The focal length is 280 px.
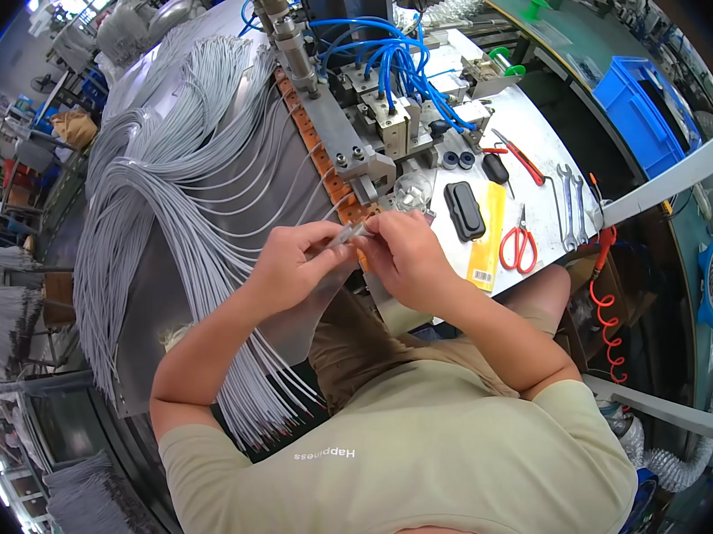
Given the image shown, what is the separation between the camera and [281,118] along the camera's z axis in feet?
1.365

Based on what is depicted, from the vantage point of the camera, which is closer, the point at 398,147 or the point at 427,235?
the point at 427,235

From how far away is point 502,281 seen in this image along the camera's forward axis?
444mm

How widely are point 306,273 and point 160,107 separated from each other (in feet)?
2.331

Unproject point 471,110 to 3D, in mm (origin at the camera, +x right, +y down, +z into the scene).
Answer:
(197, -267, 384)

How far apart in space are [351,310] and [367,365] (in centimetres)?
12.5

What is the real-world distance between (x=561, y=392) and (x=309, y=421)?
0.338m

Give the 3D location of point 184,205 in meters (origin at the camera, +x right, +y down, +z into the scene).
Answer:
(-0.258, -0.094, 0.348)

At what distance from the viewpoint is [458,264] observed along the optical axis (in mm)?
458

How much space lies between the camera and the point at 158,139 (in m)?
0.351

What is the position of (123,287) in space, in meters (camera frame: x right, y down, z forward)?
(-0.440, 0.037, 0.380)

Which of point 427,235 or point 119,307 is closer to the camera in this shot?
point 427,235

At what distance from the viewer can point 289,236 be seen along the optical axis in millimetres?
253

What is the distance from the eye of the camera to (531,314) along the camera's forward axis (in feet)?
1.751

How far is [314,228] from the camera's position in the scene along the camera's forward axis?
0.871 feet

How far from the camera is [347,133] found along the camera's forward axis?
0.967 ft

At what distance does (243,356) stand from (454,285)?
0.954 feet

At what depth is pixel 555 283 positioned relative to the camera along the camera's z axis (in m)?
0.528

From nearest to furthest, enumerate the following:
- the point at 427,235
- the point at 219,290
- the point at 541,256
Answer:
the point at 427,235
the point at 219,290
the point at 541,256

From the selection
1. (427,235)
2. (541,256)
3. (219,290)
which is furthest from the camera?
(541,256)

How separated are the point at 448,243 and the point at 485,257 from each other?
0.072 m

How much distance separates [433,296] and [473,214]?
0.836 ft
